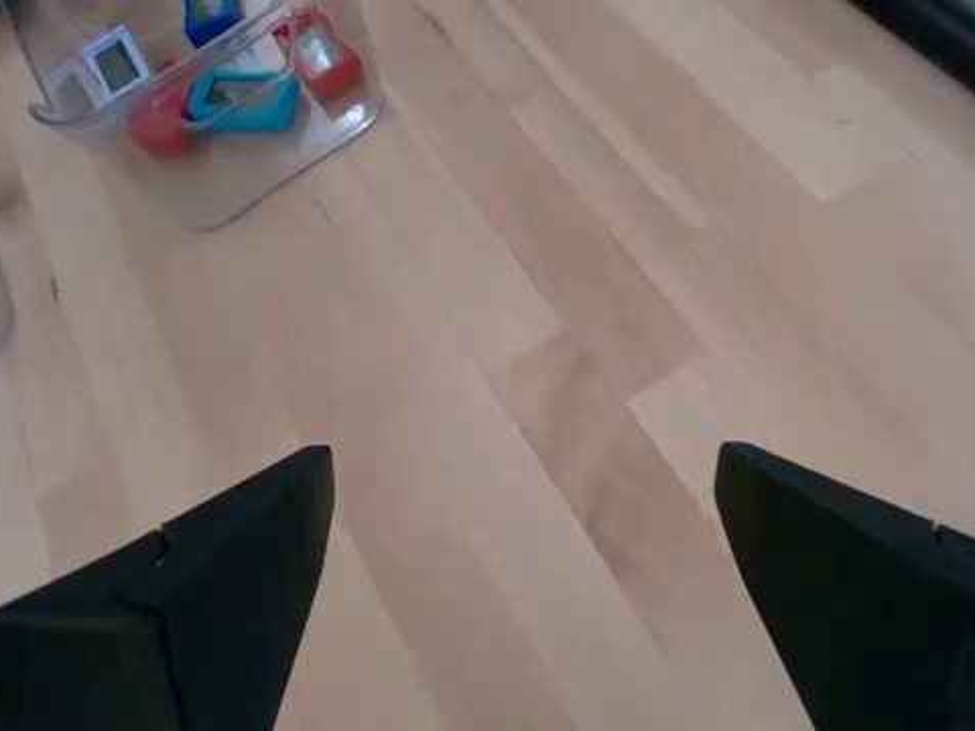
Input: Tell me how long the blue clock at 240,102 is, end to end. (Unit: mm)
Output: 70 mm.
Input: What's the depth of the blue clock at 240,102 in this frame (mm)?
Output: 408 mm.
